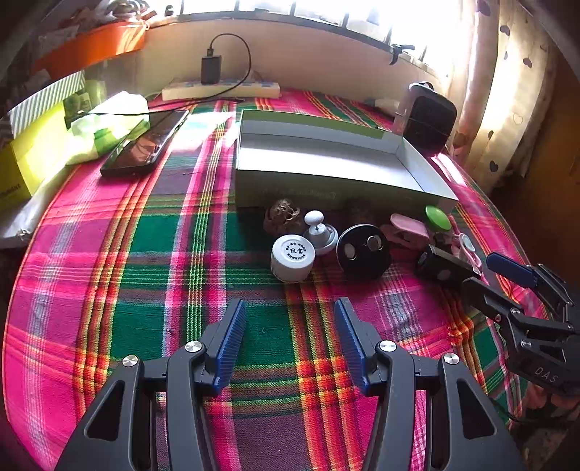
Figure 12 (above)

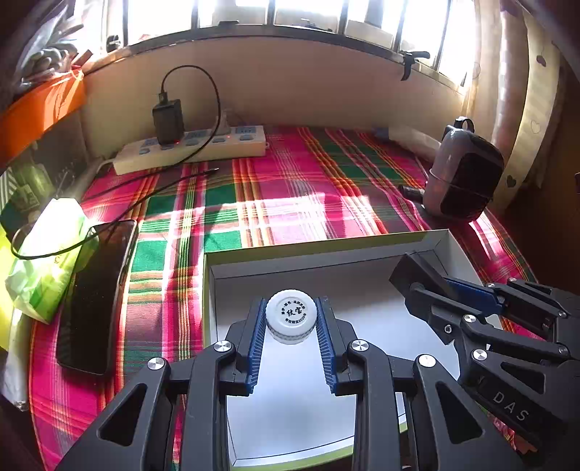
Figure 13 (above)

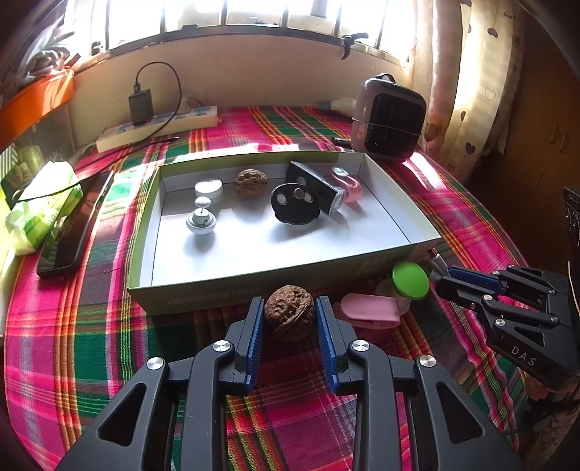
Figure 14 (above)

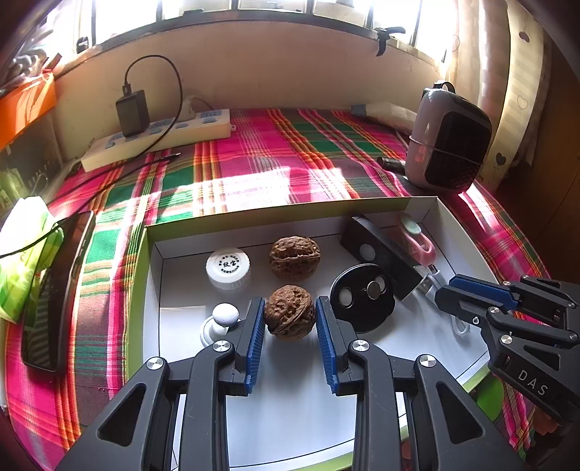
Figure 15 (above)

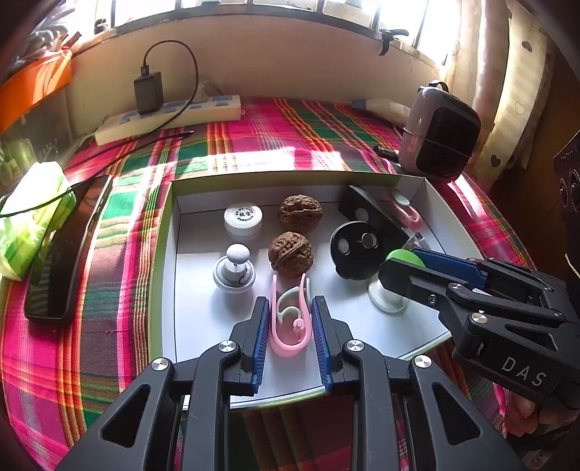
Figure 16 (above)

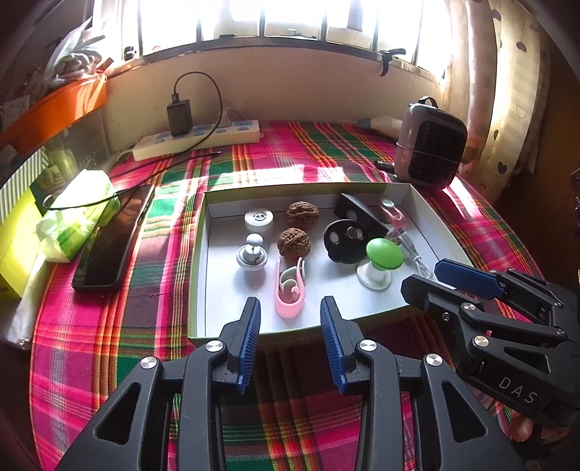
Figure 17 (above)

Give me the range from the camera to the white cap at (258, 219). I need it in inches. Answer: 8.2
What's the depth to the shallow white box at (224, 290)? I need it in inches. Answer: 6.9
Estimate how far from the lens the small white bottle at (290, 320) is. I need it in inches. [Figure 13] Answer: 4.2
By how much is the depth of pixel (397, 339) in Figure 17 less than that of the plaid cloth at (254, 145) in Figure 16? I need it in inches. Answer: 3.9
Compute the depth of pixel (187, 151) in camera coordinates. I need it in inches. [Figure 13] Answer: 11.3
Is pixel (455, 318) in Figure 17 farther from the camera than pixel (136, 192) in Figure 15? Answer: no
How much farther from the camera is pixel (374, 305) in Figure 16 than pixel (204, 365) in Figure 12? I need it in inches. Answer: 2.9
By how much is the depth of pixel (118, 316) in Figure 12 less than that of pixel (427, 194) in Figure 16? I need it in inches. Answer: 3.7
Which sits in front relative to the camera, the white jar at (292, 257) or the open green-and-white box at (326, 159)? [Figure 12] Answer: white jar
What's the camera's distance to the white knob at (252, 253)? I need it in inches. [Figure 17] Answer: 7.1
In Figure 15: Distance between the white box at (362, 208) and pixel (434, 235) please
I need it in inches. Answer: 3.5
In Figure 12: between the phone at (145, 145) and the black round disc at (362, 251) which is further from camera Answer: phone
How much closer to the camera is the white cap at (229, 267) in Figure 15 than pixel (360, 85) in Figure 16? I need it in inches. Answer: 11.1
